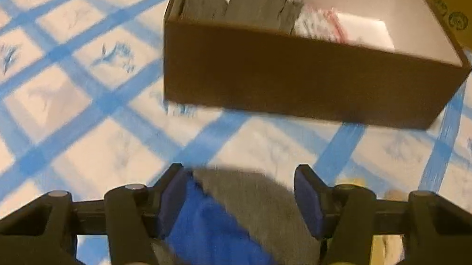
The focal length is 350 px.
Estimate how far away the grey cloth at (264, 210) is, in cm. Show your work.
Physical size ≈ 4.9 cm
Edges: (246, 230), (287, 188)
Apparent size = sqrt((287 - 246)^2 + (230 - 188)^2) = 59 px
Depth = focal length * physical size / apparent size = 350 * 4.9 / 59 = 29.1 cm
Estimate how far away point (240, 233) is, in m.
0.274
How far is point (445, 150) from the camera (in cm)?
40.1
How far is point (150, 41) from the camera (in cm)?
46.2
